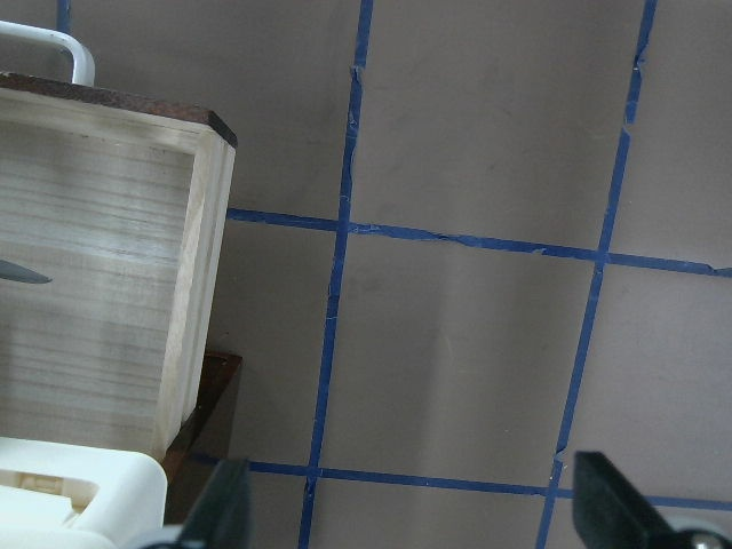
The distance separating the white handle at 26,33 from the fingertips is 32.3 cm.
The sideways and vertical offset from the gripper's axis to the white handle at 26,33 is 21.0 cm to the left and 18.0 cm up.
